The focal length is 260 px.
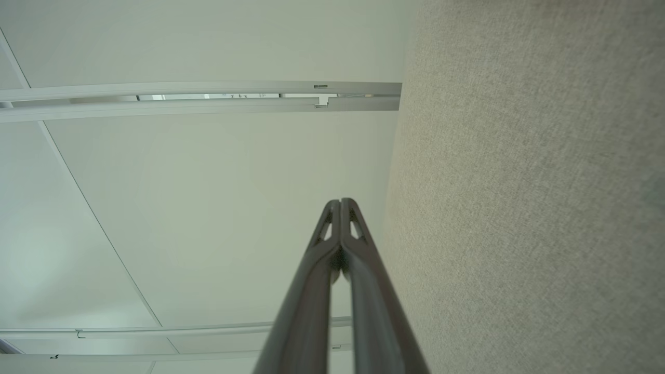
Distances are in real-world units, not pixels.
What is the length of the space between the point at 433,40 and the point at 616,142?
21.9 cm

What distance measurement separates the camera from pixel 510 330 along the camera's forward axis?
17.3 cm

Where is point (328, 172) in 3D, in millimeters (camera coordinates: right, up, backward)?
(-11, 42, -768)

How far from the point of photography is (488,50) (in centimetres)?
18.5

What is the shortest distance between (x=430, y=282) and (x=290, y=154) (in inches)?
21.16

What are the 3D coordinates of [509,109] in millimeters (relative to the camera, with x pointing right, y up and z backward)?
(118, 51, -166)

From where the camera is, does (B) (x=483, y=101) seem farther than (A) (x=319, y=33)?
No

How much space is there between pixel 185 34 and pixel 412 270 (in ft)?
2.23

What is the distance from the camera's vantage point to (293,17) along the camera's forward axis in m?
0.57

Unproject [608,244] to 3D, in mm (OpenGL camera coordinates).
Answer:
(128, -27, -113)

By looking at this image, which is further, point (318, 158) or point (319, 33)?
point (318, 158)

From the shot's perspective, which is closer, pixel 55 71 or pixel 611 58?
pixel 611 58

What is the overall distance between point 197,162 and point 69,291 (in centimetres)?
76.3

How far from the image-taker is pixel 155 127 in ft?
2.16

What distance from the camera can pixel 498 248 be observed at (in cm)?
18.2

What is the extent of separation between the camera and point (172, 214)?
0.79 meters

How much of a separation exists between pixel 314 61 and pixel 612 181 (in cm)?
62.9

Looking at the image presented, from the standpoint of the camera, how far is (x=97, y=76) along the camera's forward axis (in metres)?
0.60

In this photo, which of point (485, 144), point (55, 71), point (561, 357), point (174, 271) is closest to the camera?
point (561, 357)

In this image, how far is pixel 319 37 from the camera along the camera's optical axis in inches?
23.72

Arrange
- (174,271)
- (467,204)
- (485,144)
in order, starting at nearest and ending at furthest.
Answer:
1. (485,144)
2. (467,204)
3. (174,271)

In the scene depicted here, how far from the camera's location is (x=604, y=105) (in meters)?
0.11

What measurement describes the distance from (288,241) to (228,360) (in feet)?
2.55
